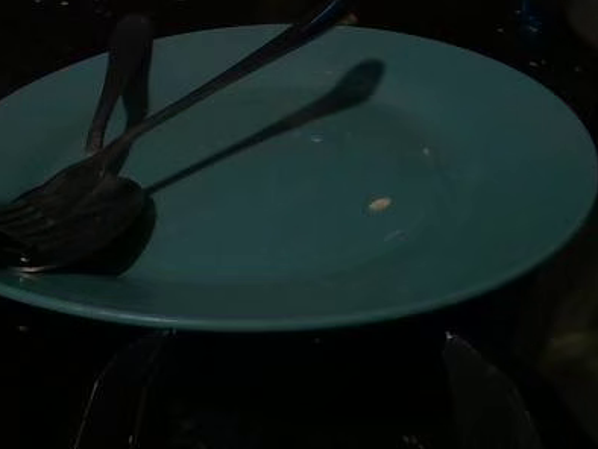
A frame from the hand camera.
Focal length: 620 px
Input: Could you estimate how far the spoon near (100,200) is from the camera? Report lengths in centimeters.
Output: 19cm from the camera.
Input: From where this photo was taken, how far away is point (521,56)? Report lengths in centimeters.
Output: I'd say 33cm.
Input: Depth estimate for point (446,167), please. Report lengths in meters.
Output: Approximately 0.22m.
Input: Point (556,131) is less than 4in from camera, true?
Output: no
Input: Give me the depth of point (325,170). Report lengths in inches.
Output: It's about 9in away.
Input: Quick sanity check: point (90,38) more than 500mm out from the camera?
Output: no
